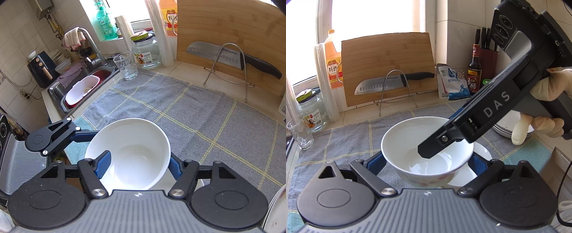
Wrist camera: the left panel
Q1. What's the 3D distance the surface at (141,59) to the sink at (86,88) in inches?
A1. 14.9 inches

Q2. Say whether the sink at (86,88) sits closer to the lens than the jar at (146,52) does.
A2. No

Q3. From this vantage point, how far off is the bowl at (136,143) in inches?
A3. 6.7 inches

Q4. How far from the camera would you say the surface at (164,61) is in inches?
A4. 18.9 inches

Q5. In three-dimensional space, how far apart are the jar at (146,52) and the surface at (91,163) in inches?
A5. 18.8 inches

Q6. Out of the surface at (141,59) and the surface at (206,132), which is closer in?
A6. The surface at (206,132)

Q7. Assess if the surface at (219,75) is at a larger distance from the camera than the surface at (194,130).
A7. Yes

Q8. Could you tell me how far apart the surface at (229,89) and the bowl at (136,143) really are in inches?
A8. 13.5 inches

